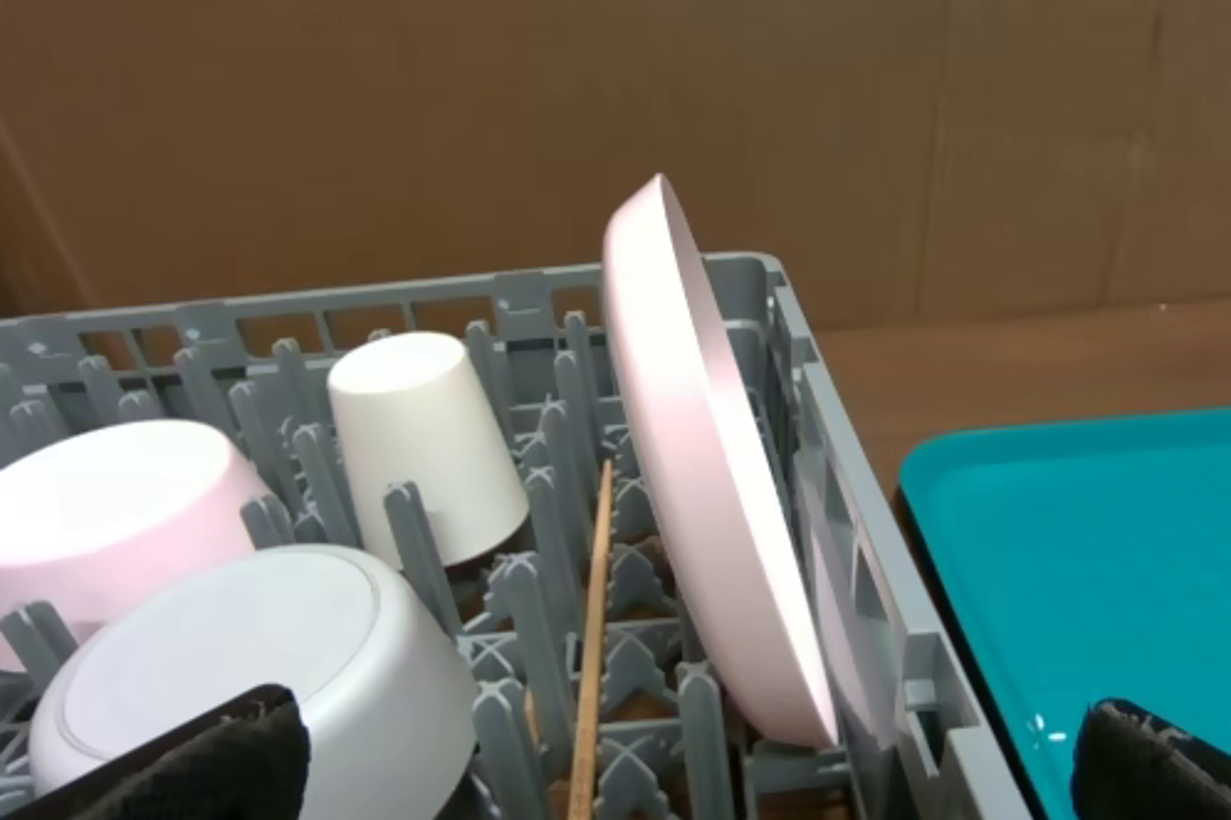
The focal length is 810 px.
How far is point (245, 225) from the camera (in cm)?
55.4
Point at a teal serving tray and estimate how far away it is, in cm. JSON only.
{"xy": [1212, 564], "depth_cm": 35.2}
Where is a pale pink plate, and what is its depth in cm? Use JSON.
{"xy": [688, 416], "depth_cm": 17.6}
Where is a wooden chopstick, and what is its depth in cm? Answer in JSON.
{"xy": [584, 757], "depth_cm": 25.6}
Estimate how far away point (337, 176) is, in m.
0.538
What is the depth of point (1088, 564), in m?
0.361
